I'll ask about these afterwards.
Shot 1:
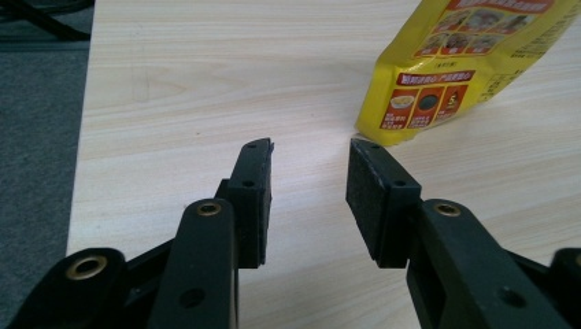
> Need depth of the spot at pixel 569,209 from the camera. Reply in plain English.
The camera is 0.186 m from the spot at pixel 569,209.
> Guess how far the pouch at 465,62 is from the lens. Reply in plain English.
Estimated at 0.163 m.
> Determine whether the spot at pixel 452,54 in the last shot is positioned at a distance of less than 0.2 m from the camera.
yep
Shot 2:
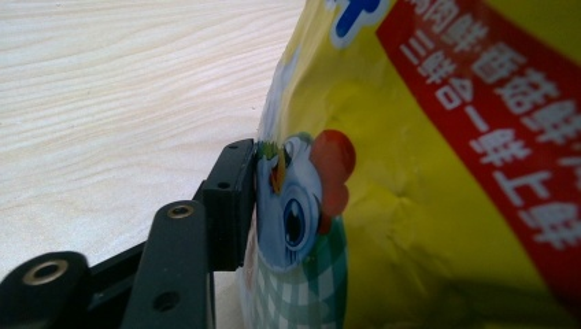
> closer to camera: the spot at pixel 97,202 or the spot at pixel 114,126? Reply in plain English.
Closer: the spot at pixel 97,202
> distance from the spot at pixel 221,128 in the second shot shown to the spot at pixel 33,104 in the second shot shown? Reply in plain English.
I get 0.099 m.
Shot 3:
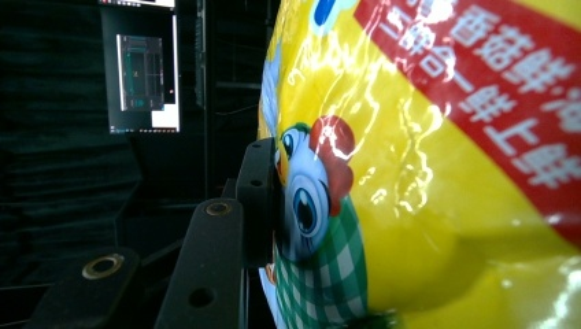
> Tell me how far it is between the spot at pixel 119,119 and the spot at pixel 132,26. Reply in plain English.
Somewhere around 0.499 m.
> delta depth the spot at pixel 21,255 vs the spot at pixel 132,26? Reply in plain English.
I'd say 0.399 m.
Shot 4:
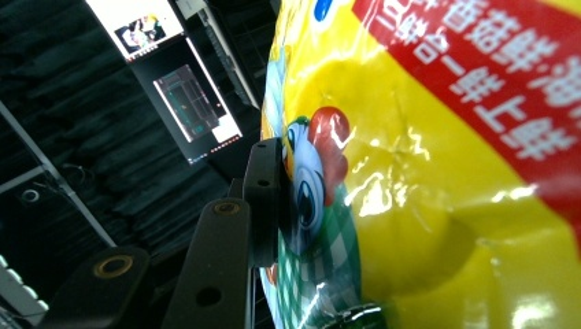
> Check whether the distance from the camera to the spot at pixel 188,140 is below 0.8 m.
nope
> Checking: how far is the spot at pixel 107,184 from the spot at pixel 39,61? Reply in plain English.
Best guess: 0.904 m.
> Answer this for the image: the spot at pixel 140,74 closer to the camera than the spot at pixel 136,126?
yep
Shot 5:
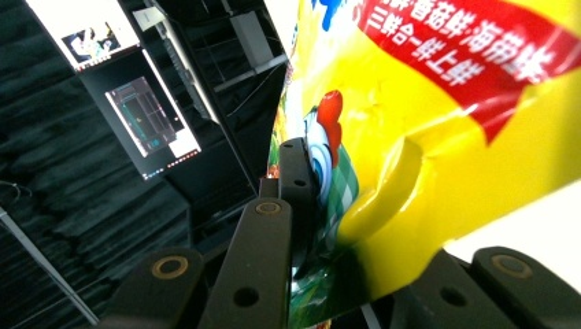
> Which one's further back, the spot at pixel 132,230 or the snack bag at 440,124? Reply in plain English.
The spot at pixel 132,230 is more distant.
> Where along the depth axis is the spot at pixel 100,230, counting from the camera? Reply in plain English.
About 2.072 m.
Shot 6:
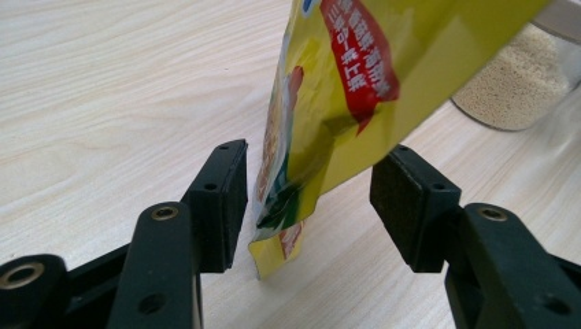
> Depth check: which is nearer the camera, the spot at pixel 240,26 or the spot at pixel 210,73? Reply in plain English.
The spot at pixel 210,73 is closer.
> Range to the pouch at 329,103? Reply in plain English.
Depth: 0.062 m.
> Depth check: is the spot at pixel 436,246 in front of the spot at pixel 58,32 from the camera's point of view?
yep
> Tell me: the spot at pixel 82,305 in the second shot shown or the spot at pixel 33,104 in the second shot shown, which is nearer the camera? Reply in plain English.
Closer: the spot at pixel 82,305 in the second shot shown
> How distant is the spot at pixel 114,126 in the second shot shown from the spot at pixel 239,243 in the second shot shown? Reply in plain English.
My estimate is 0.119 m.
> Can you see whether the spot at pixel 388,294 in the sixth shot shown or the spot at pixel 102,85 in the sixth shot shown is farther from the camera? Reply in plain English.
The spot at pixel 102,85 in the sixth shot shown is further away.
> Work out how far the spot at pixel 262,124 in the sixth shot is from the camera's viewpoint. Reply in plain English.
0.203 m, roughly.
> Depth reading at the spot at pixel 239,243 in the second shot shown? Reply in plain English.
Around 0.087 m.
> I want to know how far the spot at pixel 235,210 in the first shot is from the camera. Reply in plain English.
Roughly 0.081 m.
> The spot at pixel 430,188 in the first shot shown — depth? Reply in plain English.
Around 0.178 m.
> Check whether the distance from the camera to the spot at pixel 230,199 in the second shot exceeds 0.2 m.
nope
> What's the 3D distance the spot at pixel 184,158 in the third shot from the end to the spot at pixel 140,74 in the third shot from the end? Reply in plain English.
Approximately 0.691 m.
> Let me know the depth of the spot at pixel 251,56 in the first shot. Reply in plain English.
Roughly 0.226 m from the viewpoint.
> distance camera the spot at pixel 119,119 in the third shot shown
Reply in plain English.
1.626 m from the camera.
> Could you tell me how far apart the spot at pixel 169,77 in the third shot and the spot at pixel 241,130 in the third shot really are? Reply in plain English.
The distance is about 0.547 m.
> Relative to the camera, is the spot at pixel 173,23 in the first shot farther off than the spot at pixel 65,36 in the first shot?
nope
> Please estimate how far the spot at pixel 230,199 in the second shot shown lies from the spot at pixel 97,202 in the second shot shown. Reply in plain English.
~0.088 m
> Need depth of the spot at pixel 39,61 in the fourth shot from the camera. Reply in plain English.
About 1.923 m.
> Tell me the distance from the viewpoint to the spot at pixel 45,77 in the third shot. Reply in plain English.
The camera is 1.824 m from the spot at pixel 45,77 in the third shot.
